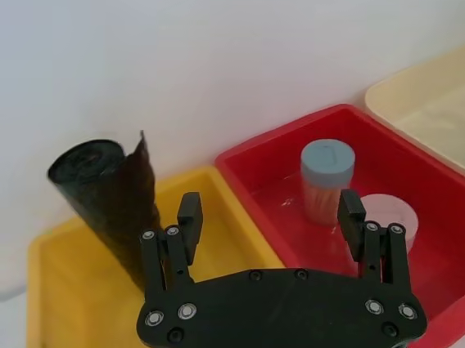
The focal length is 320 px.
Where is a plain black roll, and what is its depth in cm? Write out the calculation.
Position in the image: (108, 185)
Edge pixels: (92, 230), (154, 179)
Apparent size = √((154 − 92)² + (230 − 179)²) = 80 px
Real size ≈ 5.3 cm
Distance from the camera = focal length × real size / apparent size = 320 × 5.3 / 80 = 21.2 cm
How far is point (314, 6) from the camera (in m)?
0.317
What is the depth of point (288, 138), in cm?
37.3
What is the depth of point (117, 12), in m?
0.227
